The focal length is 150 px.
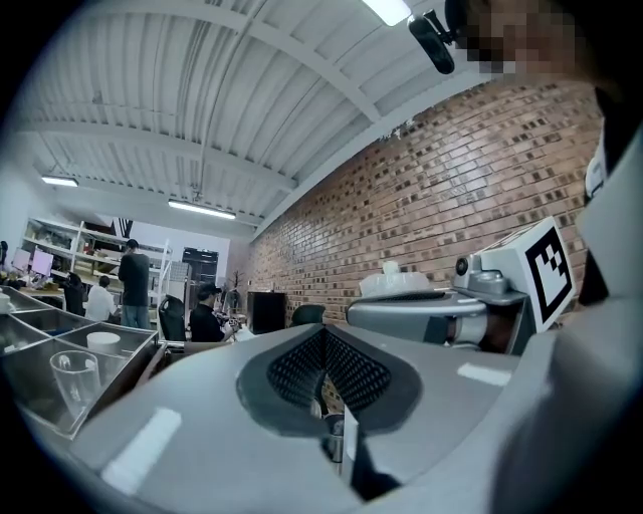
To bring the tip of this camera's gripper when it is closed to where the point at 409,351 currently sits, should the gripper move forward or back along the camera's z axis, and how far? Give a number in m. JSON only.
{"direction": "back", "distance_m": 0.048}

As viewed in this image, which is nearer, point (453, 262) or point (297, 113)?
point (453, 262)

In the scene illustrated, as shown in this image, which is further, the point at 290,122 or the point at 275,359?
the point at 290,122

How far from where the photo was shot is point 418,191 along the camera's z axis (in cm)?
124.9

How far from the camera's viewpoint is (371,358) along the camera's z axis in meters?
0.06

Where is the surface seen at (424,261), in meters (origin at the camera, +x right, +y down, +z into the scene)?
(0.856, 0.151, 1.128)

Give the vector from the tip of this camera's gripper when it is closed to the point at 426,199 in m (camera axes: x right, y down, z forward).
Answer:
(0.933, -0.454, 1.076)

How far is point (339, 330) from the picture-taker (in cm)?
9.7

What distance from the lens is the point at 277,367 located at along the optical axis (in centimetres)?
6.0

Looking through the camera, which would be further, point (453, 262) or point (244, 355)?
point (453, 262)

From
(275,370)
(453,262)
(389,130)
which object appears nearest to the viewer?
(275,370)

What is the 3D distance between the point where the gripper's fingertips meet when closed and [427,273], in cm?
131.7

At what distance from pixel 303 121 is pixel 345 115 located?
0.59 metres

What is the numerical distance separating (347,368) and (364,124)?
8.431 ft

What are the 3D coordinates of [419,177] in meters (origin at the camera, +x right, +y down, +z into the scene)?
(0.937, -0.642, 1.251)

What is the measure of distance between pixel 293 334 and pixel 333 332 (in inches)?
1.04

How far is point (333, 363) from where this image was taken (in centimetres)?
9.0

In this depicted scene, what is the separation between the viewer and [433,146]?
3.767 ft

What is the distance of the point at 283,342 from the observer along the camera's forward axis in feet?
0.25

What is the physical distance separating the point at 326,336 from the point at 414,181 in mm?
1639

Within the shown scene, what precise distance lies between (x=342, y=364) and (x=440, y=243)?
1.36 metres

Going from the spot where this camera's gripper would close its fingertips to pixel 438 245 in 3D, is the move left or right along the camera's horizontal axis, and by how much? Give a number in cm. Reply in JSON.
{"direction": "right", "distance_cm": 94.2}

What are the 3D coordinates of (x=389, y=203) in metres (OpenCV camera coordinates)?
(0.696, -0.419, 1.473)

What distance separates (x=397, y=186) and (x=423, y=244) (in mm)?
663

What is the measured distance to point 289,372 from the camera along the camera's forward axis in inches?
2.64

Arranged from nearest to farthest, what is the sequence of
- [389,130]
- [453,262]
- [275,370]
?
[275,370]
[453,262]
[389,130]

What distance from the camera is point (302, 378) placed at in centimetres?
7.5
